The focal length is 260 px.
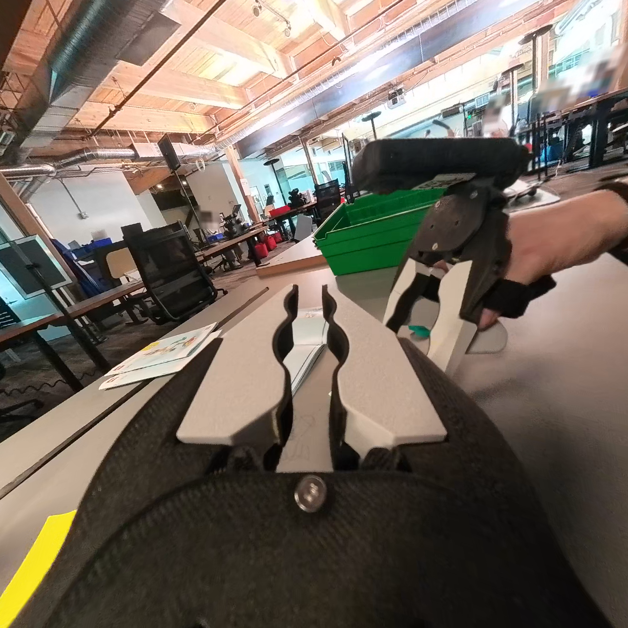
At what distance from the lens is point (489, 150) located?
17.8 centimetres

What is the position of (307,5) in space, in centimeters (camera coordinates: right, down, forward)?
(-8.0, -407.5, 348.3)

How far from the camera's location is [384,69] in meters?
4.947

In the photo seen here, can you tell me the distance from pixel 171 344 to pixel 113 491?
52.4cm

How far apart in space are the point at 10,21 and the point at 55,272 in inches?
96.34

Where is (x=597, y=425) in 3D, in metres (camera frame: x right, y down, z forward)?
(0.166, 0.065, 0.154)

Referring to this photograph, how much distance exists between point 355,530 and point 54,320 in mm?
2306

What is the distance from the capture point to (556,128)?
156.22 inches

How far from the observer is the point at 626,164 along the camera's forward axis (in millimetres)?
3195

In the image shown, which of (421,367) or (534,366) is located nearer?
(421,367)

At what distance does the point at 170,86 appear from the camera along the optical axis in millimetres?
4352

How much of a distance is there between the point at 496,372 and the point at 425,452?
0.634 ft

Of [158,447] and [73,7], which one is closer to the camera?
[158,447]

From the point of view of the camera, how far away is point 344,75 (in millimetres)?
4955

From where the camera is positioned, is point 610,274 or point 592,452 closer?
point 592,452

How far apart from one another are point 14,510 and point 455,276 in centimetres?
44.4

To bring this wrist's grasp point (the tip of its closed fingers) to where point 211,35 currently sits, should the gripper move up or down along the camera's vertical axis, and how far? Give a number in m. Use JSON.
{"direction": "up", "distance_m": 3.790}

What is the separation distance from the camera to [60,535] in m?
0.207

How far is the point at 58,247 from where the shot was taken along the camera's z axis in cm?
394.3

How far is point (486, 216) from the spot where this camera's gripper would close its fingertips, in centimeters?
12.7

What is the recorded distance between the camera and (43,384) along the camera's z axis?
2772mm

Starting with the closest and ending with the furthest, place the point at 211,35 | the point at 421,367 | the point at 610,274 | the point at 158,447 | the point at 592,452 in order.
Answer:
1. the point at 158,447
2. the point at 421,367
3. the point at 592,452
4. the point at 610,274
5. the point at 211,35

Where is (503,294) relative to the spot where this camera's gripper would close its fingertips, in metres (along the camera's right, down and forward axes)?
(0.131, 0.001, 0.029)

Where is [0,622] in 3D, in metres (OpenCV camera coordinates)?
(-0.194, 0.191, 0.163)

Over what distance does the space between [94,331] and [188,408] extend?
5522 mm

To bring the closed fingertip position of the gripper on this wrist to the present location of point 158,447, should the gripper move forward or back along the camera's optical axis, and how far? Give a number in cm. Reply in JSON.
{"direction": "back", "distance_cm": 9.1}

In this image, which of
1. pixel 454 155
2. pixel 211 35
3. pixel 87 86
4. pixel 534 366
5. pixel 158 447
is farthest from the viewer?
pixel 211 35
